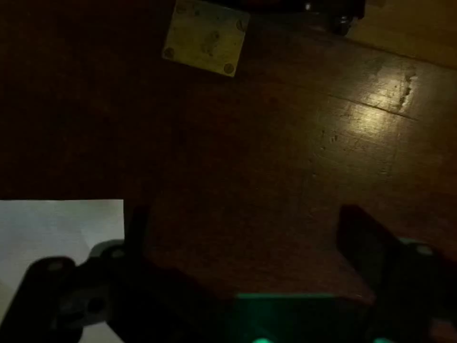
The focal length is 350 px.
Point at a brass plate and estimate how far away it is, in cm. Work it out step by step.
Pixel: (205, 37)
Opposite edges: (170, 26), (242, 45)
Span in the image = sqrt((242 - 170)^2 + (45 - 26)^2) = 74 px
Physical span ≈ 7.6 cm
Distance from the camera = focal length * physical span / span in the image = 350 * 7.6 / 74 = 35.9 cm
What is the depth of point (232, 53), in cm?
35.8
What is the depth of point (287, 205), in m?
0.384
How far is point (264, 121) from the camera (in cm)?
36.9
